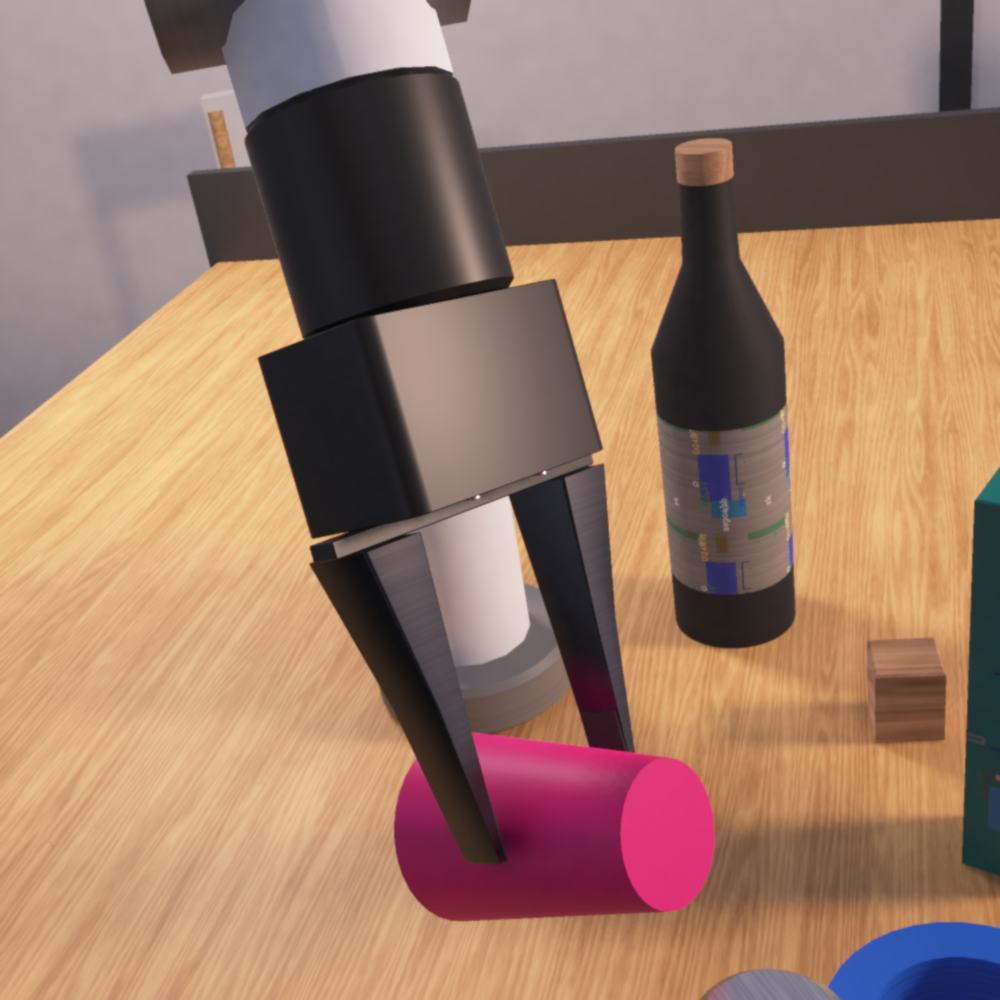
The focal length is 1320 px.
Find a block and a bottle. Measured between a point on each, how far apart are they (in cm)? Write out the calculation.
Block: pixel (906, 690), depth ≈ 70.0 cm
Bottle: pixel (722, 424), depth ≈ 74.0 cm
Gap in the image plane ≈ 17.0 cm
Depth gap = 74.0 − 70.0 = 4.0 cm
Total distance = √(gap in the image plane² + depth gap²) = √(17.0² + 4.0²) = 17.5 cm
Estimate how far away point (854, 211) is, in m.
1.45
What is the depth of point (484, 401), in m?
0.43
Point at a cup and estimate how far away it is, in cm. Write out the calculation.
Location: (562, 835)
Opposite edges: (394, 830), (712, 815)
Span in the image = √((712 − 394)² + (830 − 815)²) = 318 px
Real span ≈ 11.3 cm
Depth = focal length × real span ÷ span in the image = 1320 × 11.3 ÷ 318 = 46.9 cm
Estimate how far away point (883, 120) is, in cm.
139.6
